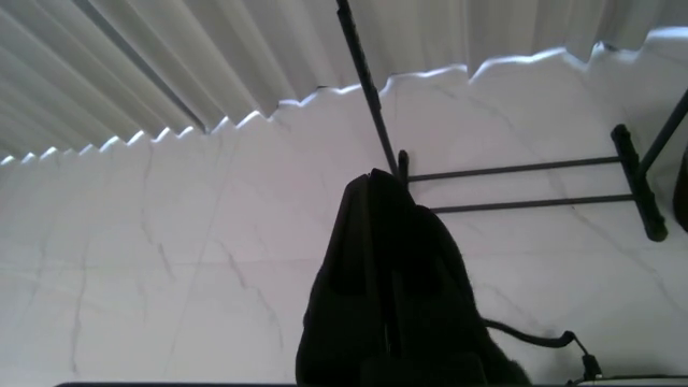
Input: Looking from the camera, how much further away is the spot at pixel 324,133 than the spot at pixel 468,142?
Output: By about 23 cm.
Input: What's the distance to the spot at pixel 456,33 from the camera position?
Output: Its depth is about 138 cm.
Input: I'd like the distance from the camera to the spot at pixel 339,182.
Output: Maybe 141 cm.
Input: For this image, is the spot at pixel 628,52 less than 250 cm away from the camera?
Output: yes
